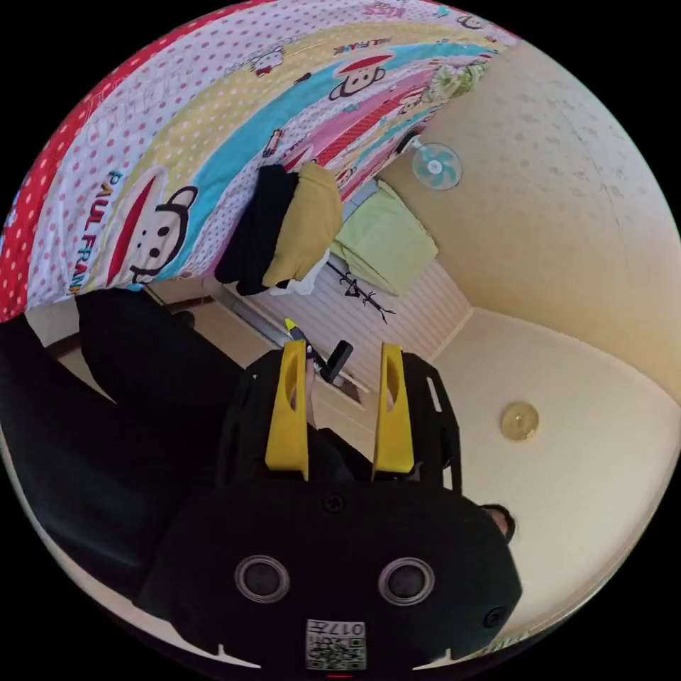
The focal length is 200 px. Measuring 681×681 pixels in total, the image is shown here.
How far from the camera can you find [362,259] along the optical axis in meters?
1.935

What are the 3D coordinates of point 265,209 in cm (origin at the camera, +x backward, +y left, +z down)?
(-34.7, 16.8, -29.4)

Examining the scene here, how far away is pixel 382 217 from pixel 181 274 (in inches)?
78.65

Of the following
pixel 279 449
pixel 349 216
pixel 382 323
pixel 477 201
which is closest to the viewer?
pixel 279 449

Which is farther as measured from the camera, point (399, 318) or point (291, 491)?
point (399, 318)

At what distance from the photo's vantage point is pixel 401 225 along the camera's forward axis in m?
1.822

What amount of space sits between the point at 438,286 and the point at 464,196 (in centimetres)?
136.5

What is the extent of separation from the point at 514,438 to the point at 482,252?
67.93 inches

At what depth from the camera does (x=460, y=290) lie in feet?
8.219

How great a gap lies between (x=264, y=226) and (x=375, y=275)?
1835mm

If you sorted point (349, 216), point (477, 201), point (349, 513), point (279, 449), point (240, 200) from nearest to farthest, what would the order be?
point (349, 513) < point (279, 449) < point (240, 200) < point (477, 201) < point (349, 216)

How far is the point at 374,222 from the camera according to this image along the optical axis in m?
1.765

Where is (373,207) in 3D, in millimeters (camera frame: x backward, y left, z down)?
(-1699, -288, -1400)

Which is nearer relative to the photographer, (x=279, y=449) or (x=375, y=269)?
(x=279, y=449)

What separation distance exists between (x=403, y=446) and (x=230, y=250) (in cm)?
51.6

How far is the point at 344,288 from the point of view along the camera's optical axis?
7.431ft

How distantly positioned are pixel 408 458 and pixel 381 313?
246.1cm

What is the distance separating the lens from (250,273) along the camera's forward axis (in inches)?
17.44

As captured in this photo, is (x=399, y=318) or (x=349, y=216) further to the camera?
(x=399, y=318)

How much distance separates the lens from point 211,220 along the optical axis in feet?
0.924

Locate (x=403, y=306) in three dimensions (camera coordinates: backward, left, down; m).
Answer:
(-2.455, -0.756, -0.527)

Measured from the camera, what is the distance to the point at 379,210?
5.632ft

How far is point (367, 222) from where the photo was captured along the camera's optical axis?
1.758 m
